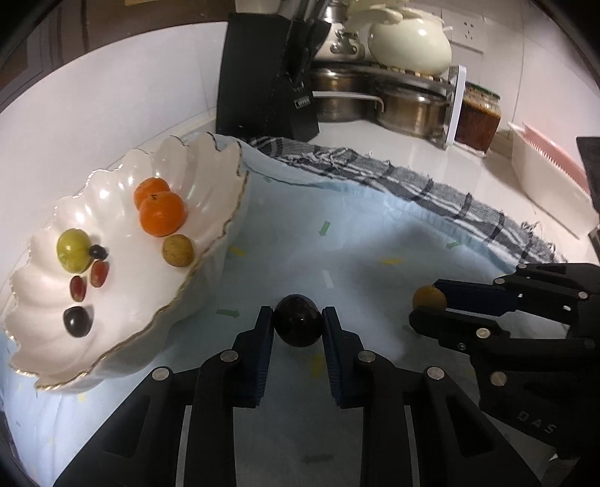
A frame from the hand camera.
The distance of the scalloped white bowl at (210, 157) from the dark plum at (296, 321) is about 17.9 centimeters.
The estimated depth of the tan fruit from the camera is 16.2 centimeters.
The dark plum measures 2.4 centimeters across.
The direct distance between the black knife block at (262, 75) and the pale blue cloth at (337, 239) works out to 24.9 centimeters.
